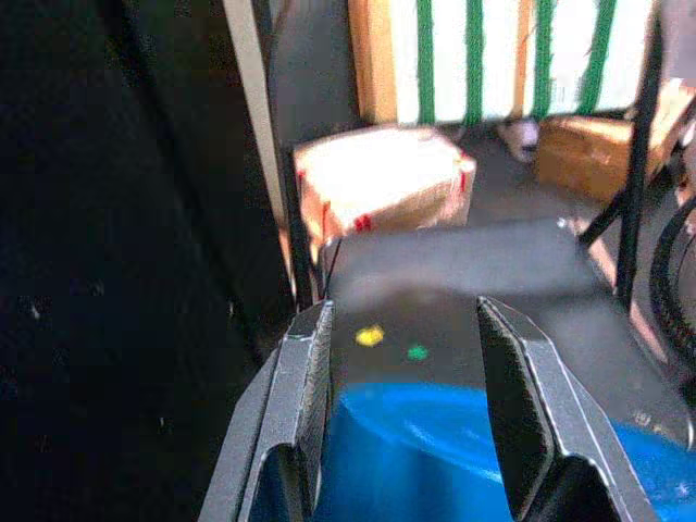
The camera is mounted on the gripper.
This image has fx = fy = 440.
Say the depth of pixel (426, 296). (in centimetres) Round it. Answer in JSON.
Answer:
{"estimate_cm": 56}
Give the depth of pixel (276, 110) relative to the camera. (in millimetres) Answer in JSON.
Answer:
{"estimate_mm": 464}
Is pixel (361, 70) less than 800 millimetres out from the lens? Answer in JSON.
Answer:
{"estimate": true}
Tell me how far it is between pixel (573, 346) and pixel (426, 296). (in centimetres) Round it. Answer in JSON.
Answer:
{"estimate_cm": 18}
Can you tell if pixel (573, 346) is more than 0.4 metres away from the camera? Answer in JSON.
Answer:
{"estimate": true}
